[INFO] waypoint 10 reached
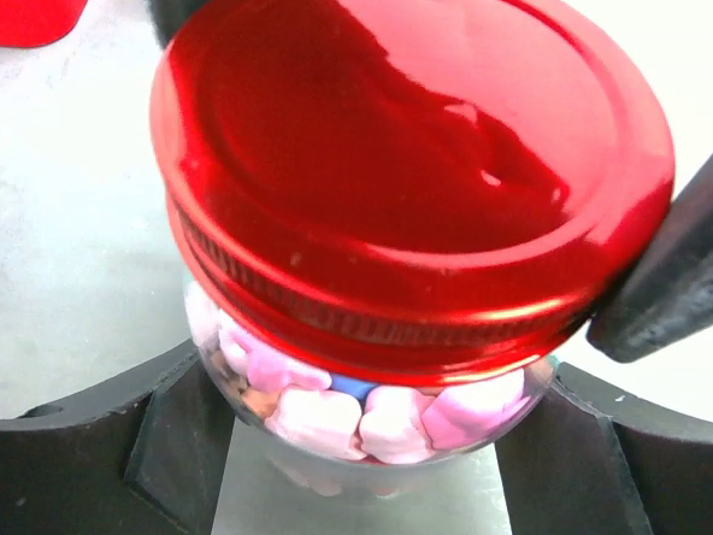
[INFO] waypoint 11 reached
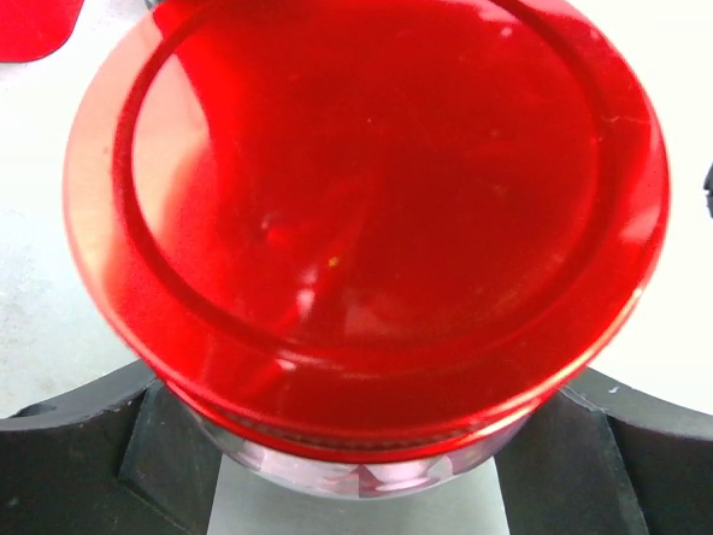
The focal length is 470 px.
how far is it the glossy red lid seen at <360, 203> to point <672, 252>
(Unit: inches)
7.1 inches

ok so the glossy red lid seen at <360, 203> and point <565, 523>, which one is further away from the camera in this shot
point <565, 523>

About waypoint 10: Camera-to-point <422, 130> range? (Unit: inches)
2.2 inches

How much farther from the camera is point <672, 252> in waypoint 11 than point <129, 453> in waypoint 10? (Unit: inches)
4.3 inches

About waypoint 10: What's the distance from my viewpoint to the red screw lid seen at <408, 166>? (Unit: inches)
2.1 inches

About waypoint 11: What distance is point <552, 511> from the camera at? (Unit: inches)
3.5 inches

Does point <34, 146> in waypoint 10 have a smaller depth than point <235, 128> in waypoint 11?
no

